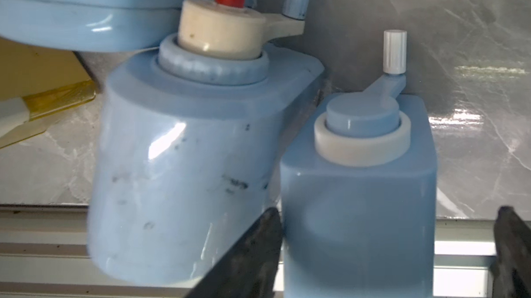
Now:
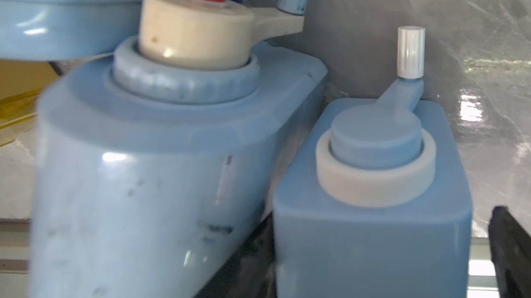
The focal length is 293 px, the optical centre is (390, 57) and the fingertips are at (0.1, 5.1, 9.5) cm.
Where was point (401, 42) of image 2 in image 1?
[386, 43]
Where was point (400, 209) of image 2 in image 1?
[380, 168]
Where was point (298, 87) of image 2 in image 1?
[300, 79]
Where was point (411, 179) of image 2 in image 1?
[389, 145]
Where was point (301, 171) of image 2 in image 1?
[302, 142]
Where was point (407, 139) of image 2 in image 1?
[387, 115]
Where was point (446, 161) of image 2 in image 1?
[419, 135]
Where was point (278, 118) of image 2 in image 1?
[284, 100]
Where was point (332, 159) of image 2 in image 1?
[327, 132]
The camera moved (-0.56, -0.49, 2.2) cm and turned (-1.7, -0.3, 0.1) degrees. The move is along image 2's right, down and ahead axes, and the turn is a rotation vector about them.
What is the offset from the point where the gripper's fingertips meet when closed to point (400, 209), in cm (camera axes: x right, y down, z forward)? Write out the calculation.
Same point in image 1: (380, 168)
Lens distortion: small
With the camera's turn undone = (380, 168) rotated by (1.7, 0.3, -0.1) degrees = (382, 158)
Shift in y = 158 - 209 = -51 px
Pixels from centre = 158 - 57 = 101 px
Depth = (focal length · move down - pixels from centre · move ahead) / shift = (293 · (-0.49) - 101 · 2.2) / (-51) = (-143.57 - 222.2) / (-51) = -365.77 / (-51) = 7.2 cm
Right of the camera ≈ 0.2 cm
Down from the camera ≈ 3.5 cm
Offset = (right, down, depth) - fingertips = (0.2, 3.5, 7.2) - (0.1, 5.1, 9.5) = (0.1, -1.6, -2.3) cm
If I closed now, would that point be between the fingertips? no
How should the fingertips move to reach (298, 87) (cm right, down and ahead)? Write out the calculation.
Same point in image 1: (300, 79)
Lens distortion: small
With the camera's turn undone = (300, 79) rotated by (1.7, 0.3, -0.1) degrees = (302, 70)
Shift in y = 70 - 87 = -17 px
Pixels from centre = 70 - 57 = 13 px
Depth = (focal length · move down - pixels from centre · move ahead) / shift = (293 · (-0.49) - 13 · 2.2) / (-17) = (-143.57 - 28.6) / (-17) = -172.17 / (-17) = 10.1 cm
Right of the camera = (x - centre x) · depth / focal length = (298 - 390) · 10.1 / 293 = -3.2 cm
Down from the camera = (y - centre y) · depth / focal length = (87 - 57) · 10.1 / 293 = 1.0 cm
Offset = (right, down, depth) - fingertips = (-3.2, 1.0, 10.1) - (0.1, 5.1, 9.5) = (-3.3, -4.1, 0.6) cm
If I closed now, would that point be between the fingertips? no
